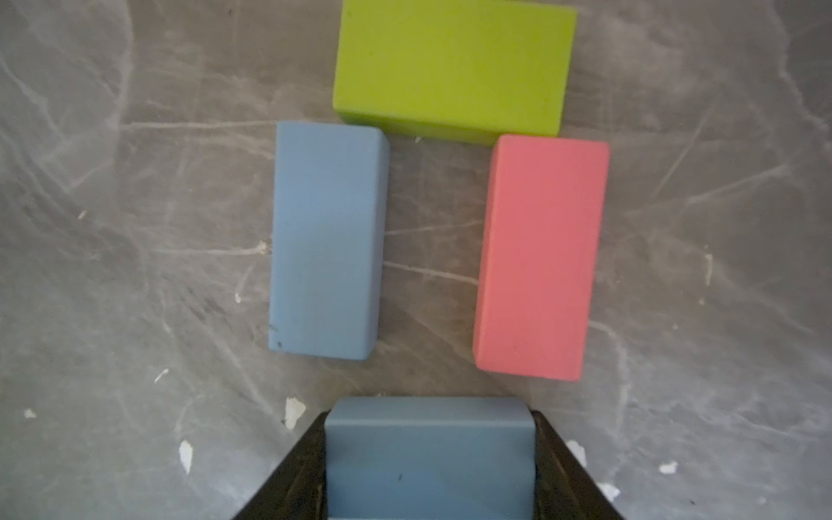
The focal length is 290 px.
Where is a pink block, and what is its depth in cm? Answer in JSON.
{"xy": [547, 183], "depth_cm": 7.3}
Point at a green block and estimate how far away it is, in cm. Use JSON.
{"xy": [449, 69], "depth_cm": 7.1}
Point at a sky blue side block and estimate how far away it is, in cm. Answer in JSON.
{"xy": [330, 159], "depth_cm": 7.5}
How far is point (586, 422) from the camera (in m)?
0.091
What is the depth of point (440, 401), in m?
0.087
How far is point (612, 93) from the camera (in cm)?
8.2
